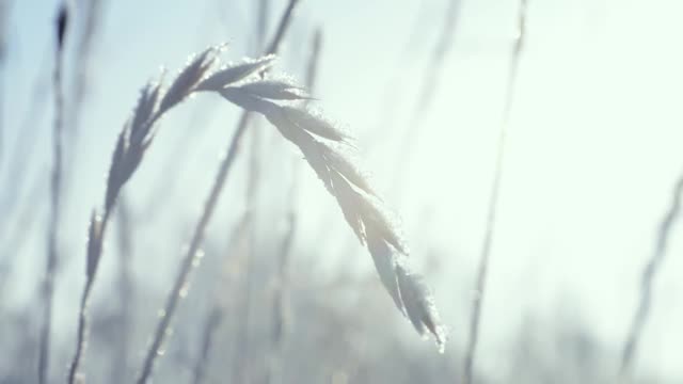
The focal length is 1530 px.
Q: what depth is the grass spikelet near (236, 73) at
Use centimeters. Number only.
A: 25.2
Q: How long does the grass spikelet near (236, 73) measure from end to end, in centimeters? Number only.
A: 1.4
